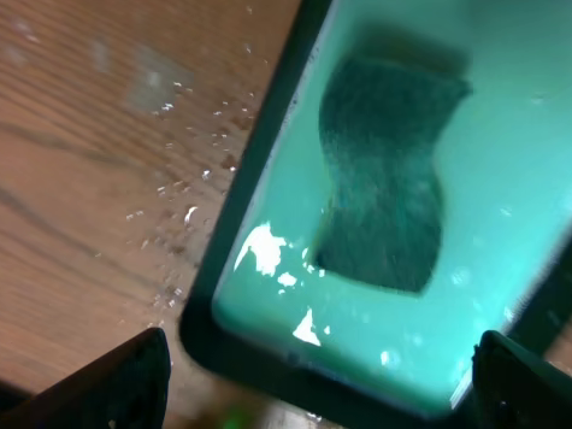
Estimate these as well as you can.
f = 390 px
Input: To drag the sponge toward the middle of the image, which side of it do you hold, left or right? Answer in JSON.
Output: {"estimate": "left"}
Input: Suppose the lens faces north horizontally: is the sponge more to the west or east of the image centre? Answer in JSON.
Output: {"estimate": "east"}
